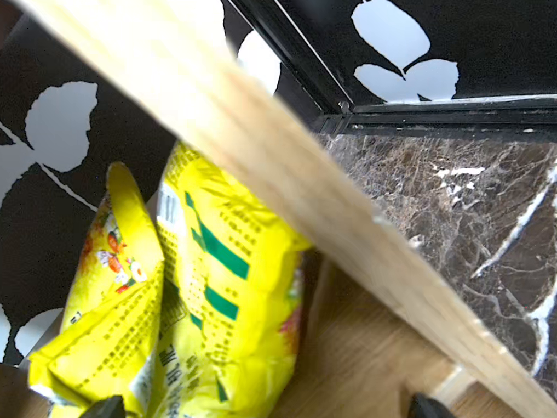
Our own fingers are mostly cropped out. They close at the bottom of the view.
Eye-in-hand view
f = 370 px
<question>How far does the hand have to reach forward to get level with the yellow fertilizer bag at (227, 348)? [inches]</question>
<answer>0.7 inches ahead.</answer>
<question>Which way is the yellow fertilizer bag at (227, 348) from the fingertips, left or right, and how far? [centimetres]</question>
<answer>Close to 1.0 centimetres left.</answer>
